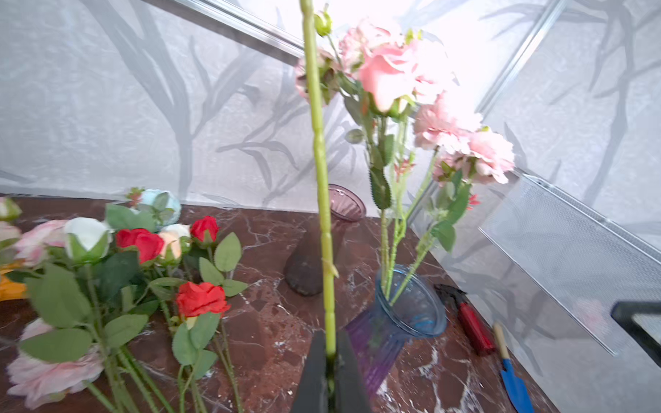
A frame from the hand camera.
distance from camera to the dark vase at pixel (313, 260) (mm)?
480 millimeters
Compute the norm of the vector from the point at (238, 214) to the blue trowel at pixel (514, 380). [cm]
76.5 centimeters
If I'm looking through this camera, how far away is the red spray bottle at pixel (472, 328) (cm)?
62.2 centimeters
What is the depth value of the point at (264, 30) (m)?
0.444 meters
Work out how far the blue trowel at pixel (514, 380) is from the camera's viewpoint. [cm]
57.4 centimeters
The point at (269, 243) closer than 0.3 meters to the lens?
no
